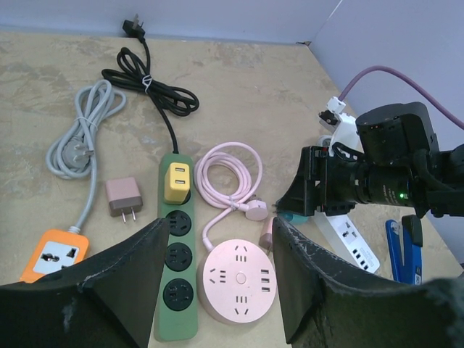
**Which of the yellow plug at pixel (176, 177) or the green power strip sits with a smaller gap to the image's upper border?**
The yellow plug

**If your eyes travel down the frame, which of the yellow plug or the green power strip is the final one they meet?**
The green power strip

